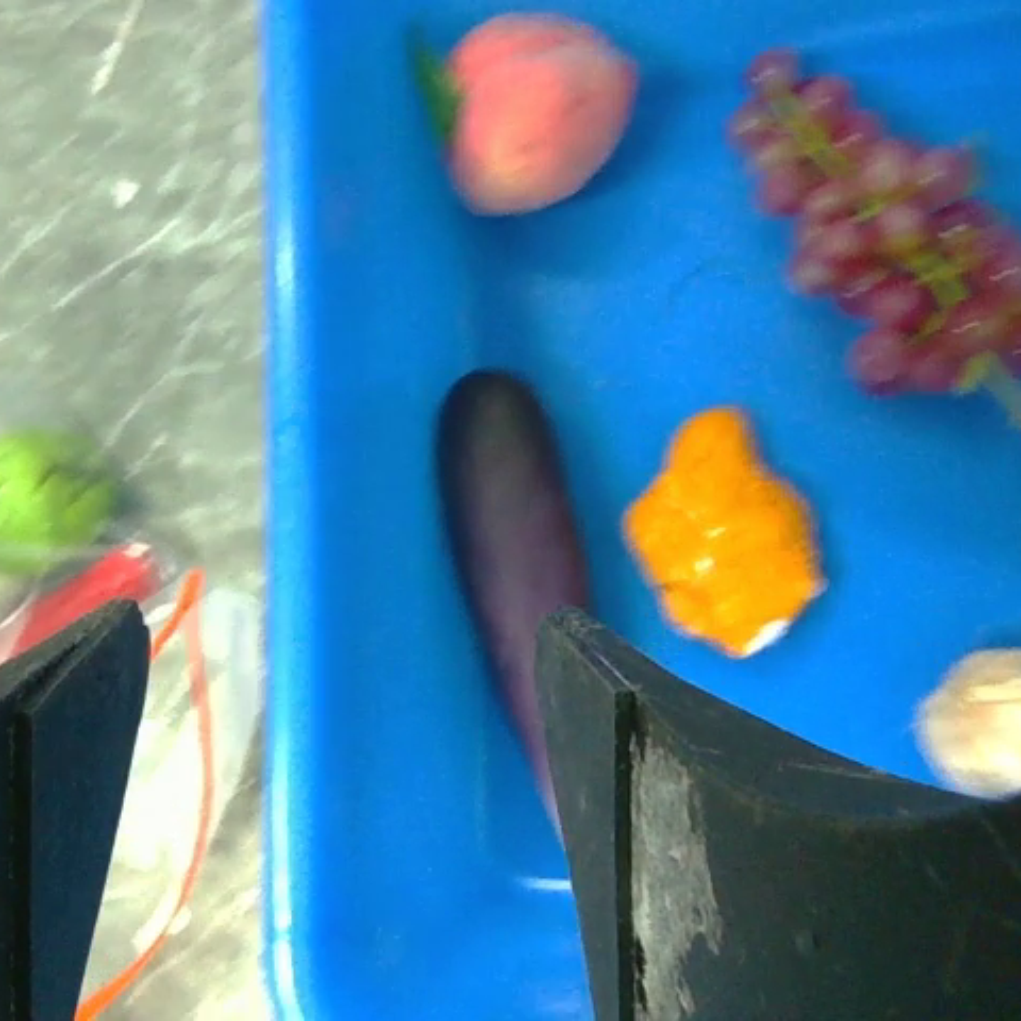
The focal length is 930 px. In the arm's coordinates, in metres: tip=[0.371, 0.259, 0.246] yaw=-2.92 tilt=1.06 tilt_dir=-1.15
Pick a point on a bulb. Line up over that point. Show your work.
Bulb: at (1013, 717)
Where the gripper would land: (568, 641)
Offset right in the image ~ 0.141 m
Offset up in the image ~ -0.026 m
Image right, in the arm's axes = (cos(yaw), sin(yaw)) = (cos(-2.92), sin(-2.92)) = (-0.976, -0.220)
Image up, in the arm's axes = (-sin(yaw), cos(yaw)) = (0.220, -0.976)
Move = offset right * image right + offset up * image up = 0.141 * (-0.976, -0.220) + (-0.026) * (0.220, -0.976) = (-0.143, -0.006) m
New position = tip + move = (0.371, 0.259) + (-0.143, -0.006) = (0.228, 0.253) m
Length of the move = sqrt((-0.143)**2 + (-0.006)**2) = 0.143 m
Lined up to begin with (within 0.02 m)? 0.143 >= 0.02, so no
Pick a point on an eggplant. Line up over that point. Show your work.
Eggplant: at (513, 532)
Where the gripper would land: (568, 641)
Offset right in the image ~ -0.012 m
Offset up in the image ~ 0.039 m
Image right, in the arm's axes = (cos(yaw), sin(yaw)) = (cos(-2.92), sin(-2.92)) = (-0.976, -0.220)
Image up, in the arm's axes = (-sin(yaw), cos(yaw)) = (0.220, -0.976)
Move = offset right * image right + offset up * image up = -0.012 * (-0.976, -0.220) + 0.039 * (0.220, -0.976) = (0.020, -0.035) m
New position = tip + move = (0.371, 0.259) + (0.020, -0.035) = (0.391, 0.224) m
Length of the move = sqrt(0.020**2 + (-0.035)**2) = 0.040 m
Lined up to begin with (within 0.02 m)? 0.040 >= 0.02, so no
